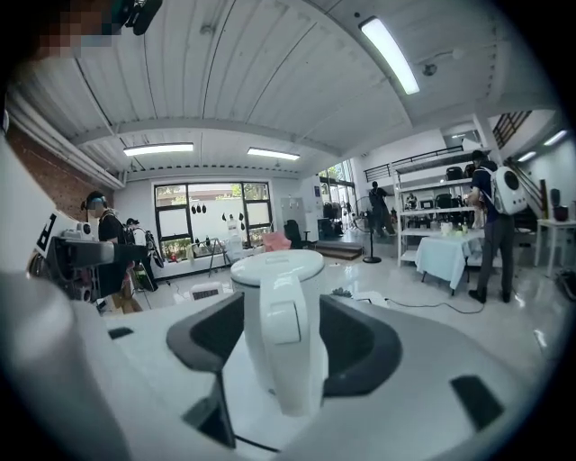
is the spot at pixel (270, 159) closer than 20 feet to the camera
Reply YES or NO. YES
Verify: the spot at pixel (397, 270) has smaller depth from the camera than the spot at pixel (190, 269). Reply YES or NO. YES
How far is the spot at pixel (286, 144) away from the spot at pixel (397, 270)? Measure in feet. 11.3 feet
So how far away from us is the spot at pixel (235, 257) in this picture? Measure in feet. 11.2 feet
